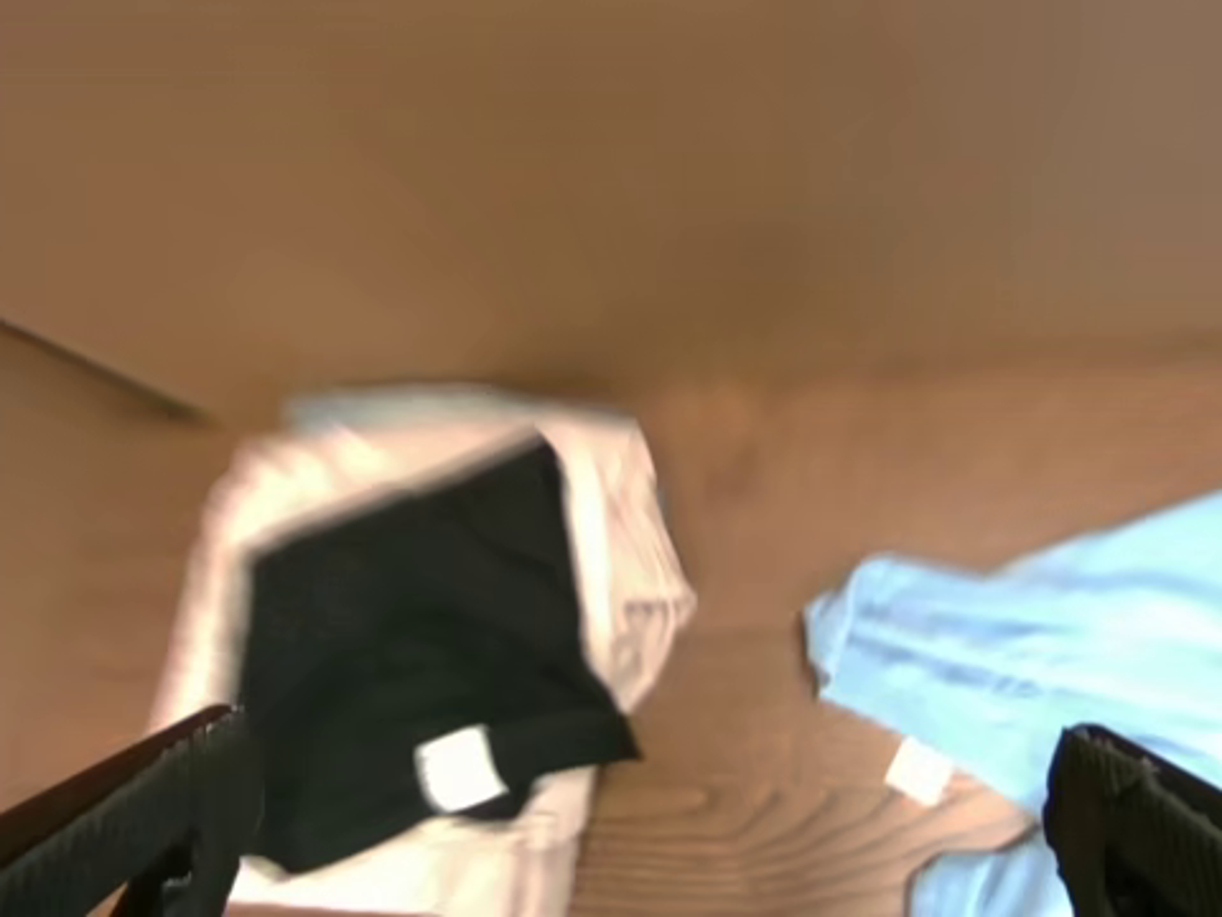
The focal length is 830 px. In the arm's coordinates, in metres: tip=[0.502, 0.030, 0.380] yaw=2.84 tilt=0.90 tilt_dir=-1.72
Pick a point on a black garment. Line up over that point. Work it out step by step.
Black garment: at (416, 645)
Spot straight below the gripper: (792, 820)
Error right in the picture ≈ -0.169 m
Error up in the picture ≈ 0.074 m
Picture right, in the arm's axes = (cos(yaw), sin(yaw)) = (cos(2.84), sin(2.84)) = (-0.955, 0.297)
Picture up, in the arm's axes = (-sin(yaw), cos(yaw)) = (-0.297, -0.955)
Move = error right × picture right + error up × picture up = -0.169 × (-0.955, 0.297) + 0.074 × (-0.297, -0.955) = (0.139, -0.121) m
New position = tip + move = (0.502, 0.030) + (0.139, -0.121) = (0.641, -0.091) m
Distance to move = √(0.139² + (-0.121)²) = 0.184 m
Already lined up (within 0.02 m)? 0.184 ≥ 0.02, so no
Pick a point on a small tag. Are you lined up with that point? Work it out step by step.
Small tag: at (462, 780)
Spot straight below the gripper: (792, 820)
Error right in the picture ≈ -0.143 m
Error up in the picture ≈ 0.014 m
Picture right, in the arm's axes = (cos(yaw), sin(yaw)) = (cos(2.84), sin(2.84)) = (-0.955, 0.297)
Picture up, in the arm's axes = (-sin(yaw), cos(yaw)) = (-0.297, -0.955)
Move = error right × picture right + error up × picture up = -0.143 × (-0.955, 0.297) + 0.014 × (-0.297, -0.955) = (0.132, -0.056) m
New position = tip + move = (0.502, 0.030) + (0.132, -0.056) = (0.634, -0.026) m
Distance to move = √(0.132² + (-0.056)²) = 0.143 m
Lined up (within 0.02 m)? 0.143 ≥ 0.02, so no
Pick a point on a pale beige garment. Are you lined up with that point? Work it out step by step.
Pale beige garment: at (462, 867)
Spot straight below the gripper: (792, 820)
Error right in the picture ≈ -0.154 m
Error up in the picture ≈ -0.023 m
Picture right, in the arm's axes = (cos(yaw), sin(yaw)) = (cos(2.84), sin(2.84)) = (-0.955, 0.297)
Picture up, in the arm's axes = (-sin(yaw), cos(yaw)) = (-0.297, -0.955)
Move = error right × picture right + error up × picture up = -0.154 × (-0.955, 0.297) + (-0.023) × (-0.297, -0.955) = (0.154, -0.024) m
New position = tip + move = (0.502, 0.030) + (0.154, -0.024) = (0.656, 0.006) m
Distance to move = √(0.154² + (-0.024)²) = 0.156 m
Lined up (within 0.02 m)? 0.156 ≥ 0.02, so no
